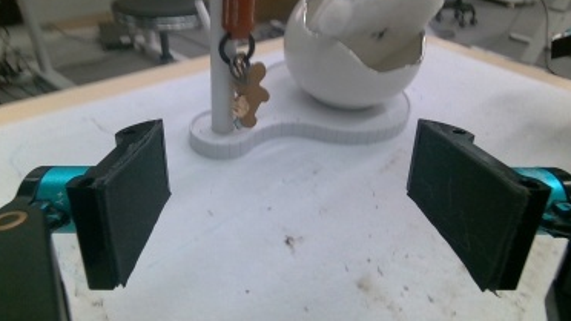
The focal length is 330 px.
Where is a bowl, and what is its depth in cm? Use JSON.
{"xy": [349, 57], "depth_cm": 27.5}
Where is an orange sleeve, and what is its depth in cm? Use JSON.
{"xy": [238, 3], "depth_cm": 22.2}
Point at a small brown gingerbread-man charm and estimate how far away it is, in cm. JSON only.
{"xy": [249, 94], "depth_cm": 26.8}
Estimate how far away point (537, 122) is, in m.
0.382
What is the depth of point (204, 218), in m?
0.226
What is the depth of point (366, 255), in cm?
21.2
